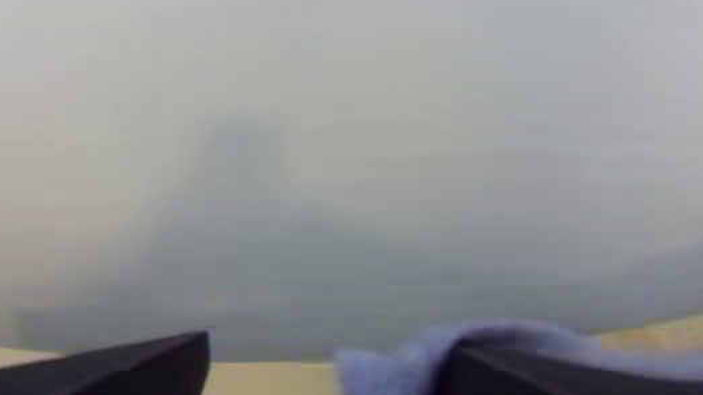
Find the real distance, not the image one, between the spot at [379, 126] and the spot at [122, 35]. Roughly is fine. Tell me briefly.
They're about 8 inches apart.
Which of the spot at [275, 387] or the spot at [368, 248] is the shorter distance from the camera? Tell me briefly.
Closer: the spot at [275, 387]
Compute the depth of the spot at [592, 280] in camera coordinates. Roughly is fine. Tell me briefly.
The spot at [592, 280] sits about 18 inches away.
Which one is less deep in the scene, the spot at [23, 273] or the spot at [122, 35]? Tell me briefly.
Pretty sure it's the spot at [122, 35].
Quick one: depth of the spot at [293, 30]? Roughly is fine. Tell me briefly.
Close to 12 inches.
